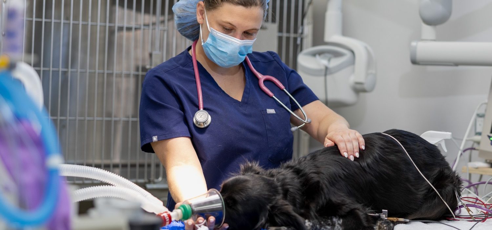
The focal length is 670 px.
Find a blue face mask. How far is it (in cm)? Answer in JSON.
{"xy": [225, 48], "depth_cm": 180.3}
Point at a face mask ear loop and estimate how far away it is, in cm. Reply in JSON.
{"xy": [207, 26], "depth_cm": 182.9}
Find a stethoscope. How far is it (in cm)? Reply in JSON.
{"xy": [205, 116], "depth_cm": 174.6}
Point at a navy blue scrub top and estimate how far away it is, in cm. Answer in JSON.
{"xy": [227, 115], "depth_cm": 180.2}
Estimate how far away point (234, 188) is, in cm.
142.2
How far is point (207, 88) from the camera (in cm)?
183.5
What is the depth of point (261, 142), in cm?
183.2
